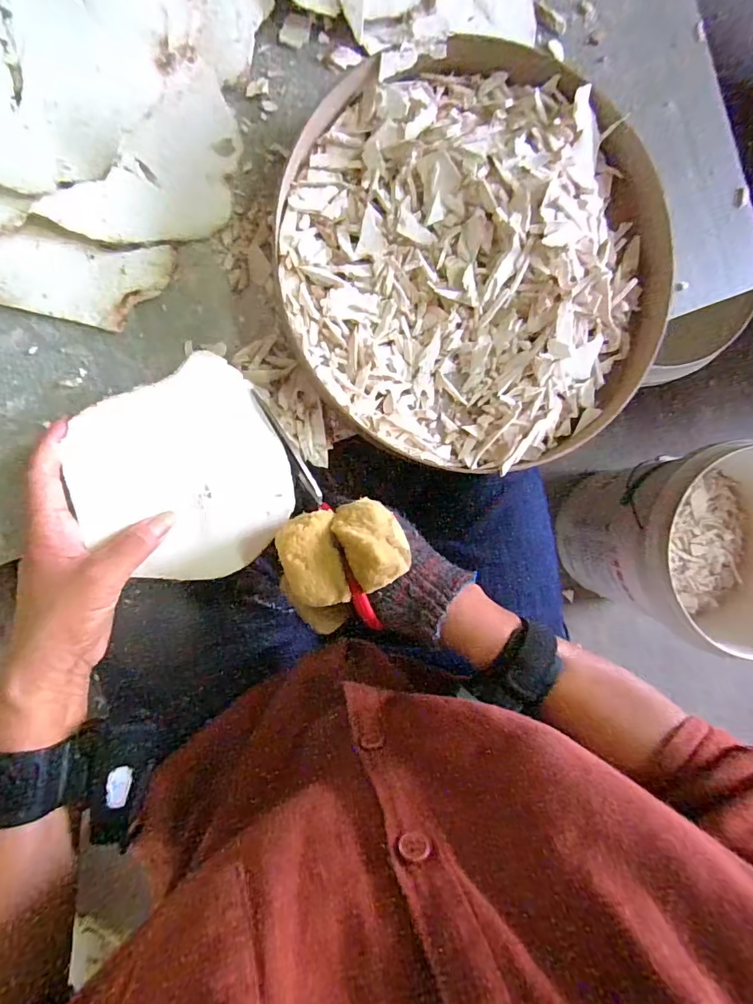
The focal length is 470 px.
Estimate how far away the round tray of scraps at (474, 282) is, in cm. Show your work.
Endpoints: (474, 35), (474, 474)
Actual size: about 34.6 cm
Size in the image = 474 - 35 = 439 px
Depth = focal length * actual size / size in the image = 470 * 34.6 / 439 = 37.0 cm
